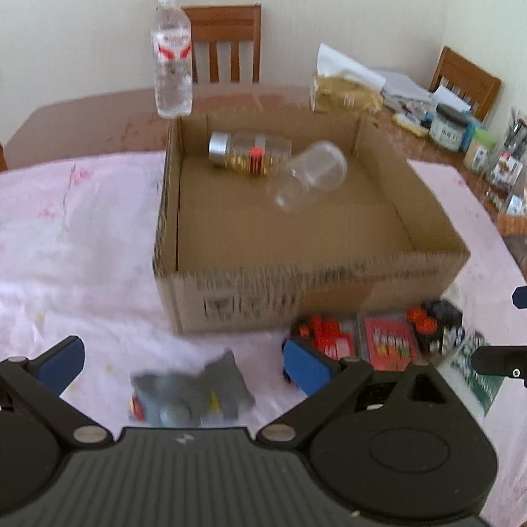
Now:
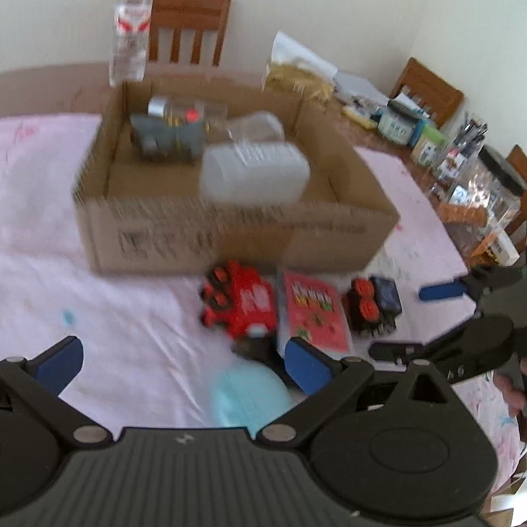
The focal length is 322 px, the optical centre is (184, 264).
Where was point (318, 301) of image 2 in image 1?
[397, 347]
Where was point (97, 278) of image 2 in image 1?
[178, 339]
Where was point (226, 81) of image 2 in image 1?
[274, 98]
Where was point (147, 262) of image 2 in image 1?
[229, 322]
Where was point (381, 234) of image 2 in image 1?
[453, 271]
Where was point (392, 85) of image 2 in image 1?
[431, 78]
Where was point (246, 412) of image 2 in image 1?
hidden
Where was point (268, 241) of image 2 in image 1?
[348, 294]
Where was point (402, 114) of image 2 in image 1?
[452, 119]
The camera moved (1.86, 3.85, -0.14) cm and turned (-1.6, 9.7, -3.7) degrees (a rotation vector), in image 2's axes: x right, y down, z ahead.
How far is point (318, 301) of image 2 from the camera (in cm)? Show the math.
Same point in image 1: (397, 347)
Lens distortion: too large to triangulate
Estimated depth ≈ 22.3 cm
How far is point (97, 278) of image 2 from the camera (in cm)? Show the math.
Same point in image 1: (178, 339)
Lens distortion: small
Corrected for the turn = (178, 339) rotated by (1.6, -9.7, 3.7) degrees = (118, 329)
Parallax in y = 329 − 278 = 51 px
Pixels from centre = 329 − 264 = 65 px
Depth = (focal length × move down − pixels from centre × move ahead) ÷ parallax = (322 × 3.85 − 65 × (-0.14)) ÷ 51 = (1239.7 − (-9.1)) ÷ 51 = 1248.8 ÷ 51 = 24.5 cm
